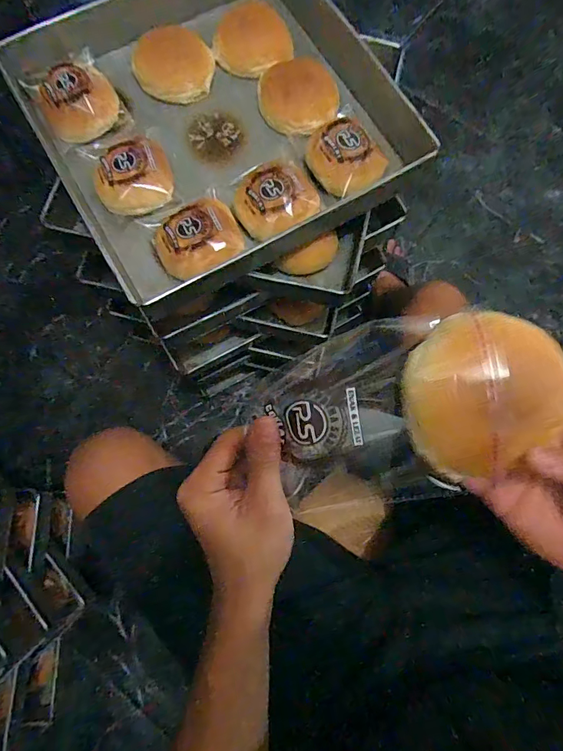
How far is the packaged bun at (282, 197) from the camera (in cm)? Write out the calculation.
Endpoints: (237, 220), (307, 176)
Actual span ~ 10.3 cm
Span in the image = sqrt((307 - 237)**2 + (220 - 176)**2) = 83 px
Focal length ~ 420 px
Depth = focal length * actual span / span in the image = 420 * 10.3 / 83 = 52.1 cm
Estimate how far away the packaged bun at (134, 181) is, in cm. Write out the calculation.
Endpoints: (94, 178), (173, 178)
Actual span ~ 9.8 cm
Span in the image = 173 - 94 = 79 px
Depth = focal length * actual span / span in the image = 420 * 9.8 / 79 = 52.1 cm
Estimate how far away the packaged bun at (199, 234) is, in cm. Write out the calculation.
Endpoints: (158, 259), (235, 218)
Actual span ~ 10.4 cm
Span in the image = sqrt((235 - 158)**2 + (259 - 218)**2) = 87 px
Depth = focal length * actual span / span in the image = 420 * 10.4 / 87 = 50.2 cm
